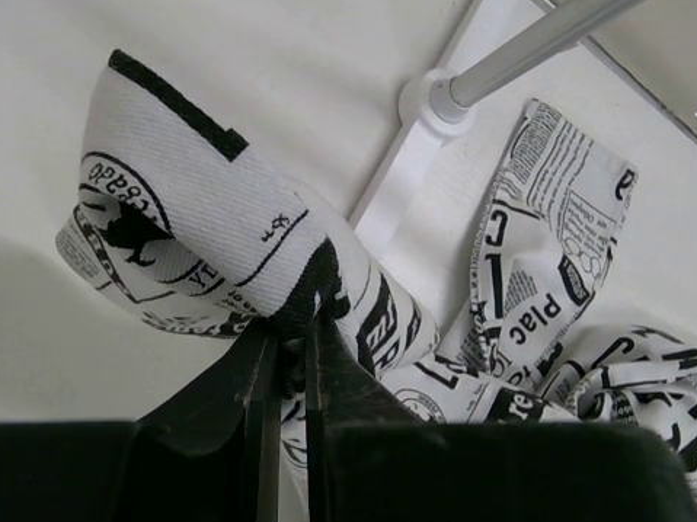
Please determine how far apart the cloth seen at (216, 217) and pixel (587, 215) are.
47.0 cm
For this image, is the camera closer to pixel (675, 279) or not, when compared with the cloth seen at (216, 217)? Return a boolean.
False
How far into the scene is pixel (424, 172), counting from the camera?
43.4 cm
